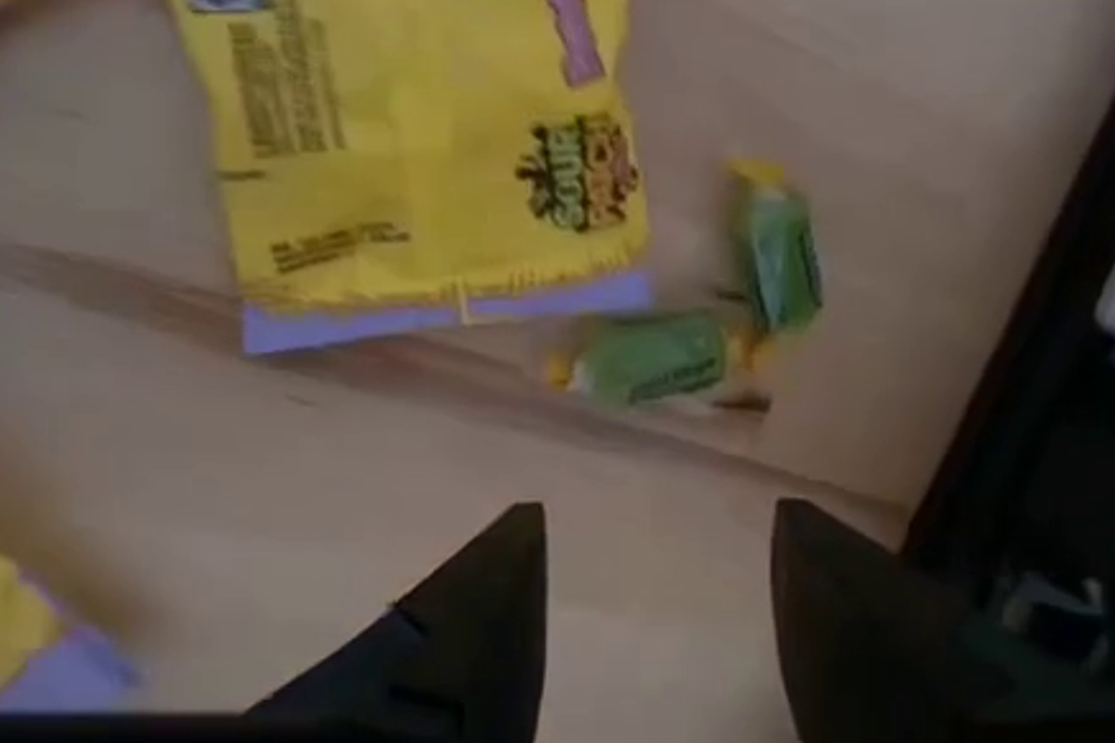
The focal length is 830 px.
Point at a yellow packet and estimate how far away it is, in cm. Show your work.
Location: (412, 131)
Edge pixels: (213, 140), (628, 115)
Size in pixels = √((628 − 213)² + (140 − 115)²) = 416 px
Physical size ≈ 7.4 cm
Distance = focal length × physical size / size in pixels = 830 × 7.4 / 416 = 14.8 cm
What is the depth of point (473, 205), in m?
0.154
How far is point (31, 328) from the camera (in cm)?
14.8
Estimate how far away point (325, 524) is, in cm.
17.4
